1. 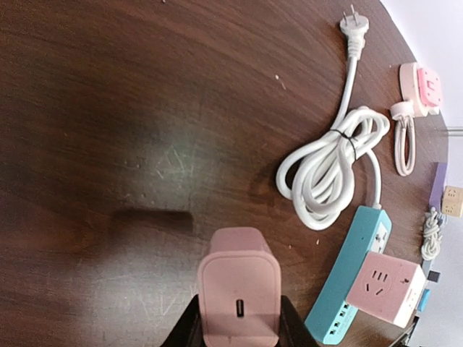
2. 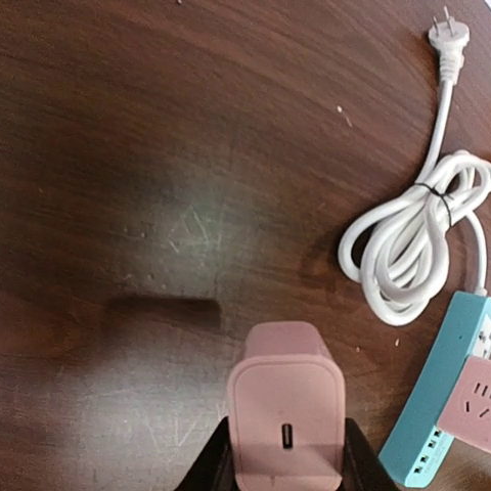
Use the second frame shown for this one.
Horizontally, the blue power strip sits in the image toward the right.
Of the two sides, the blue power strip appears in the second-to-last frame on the right.
